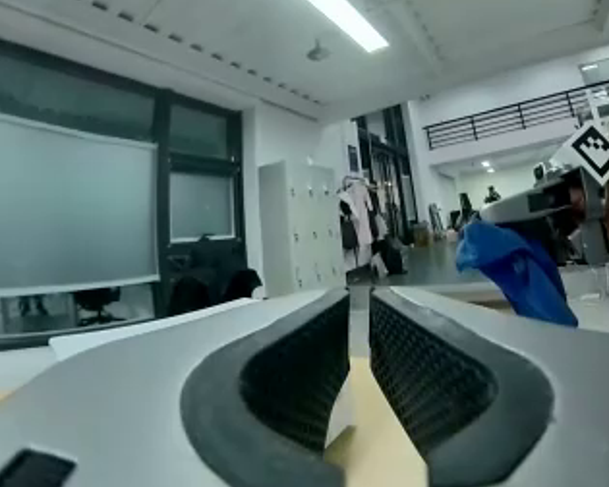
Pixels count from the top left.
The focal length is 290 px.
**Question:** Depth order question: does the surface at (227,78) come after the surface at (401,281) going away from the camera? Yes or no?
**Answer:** no

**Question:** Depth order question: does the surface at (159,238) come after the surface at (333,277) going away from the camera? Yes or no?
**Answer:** no

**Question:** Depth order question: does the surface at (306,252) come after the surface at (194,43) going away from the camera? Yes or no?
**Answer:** yes

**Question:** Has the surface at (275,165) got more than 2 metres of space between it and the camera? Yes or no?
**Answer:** yes

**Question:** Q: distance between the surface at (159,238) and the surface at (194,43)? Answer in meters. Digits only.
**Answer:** 1.89

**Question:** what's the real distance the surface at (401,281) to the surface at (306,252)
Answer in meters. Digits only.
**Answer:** 1.56

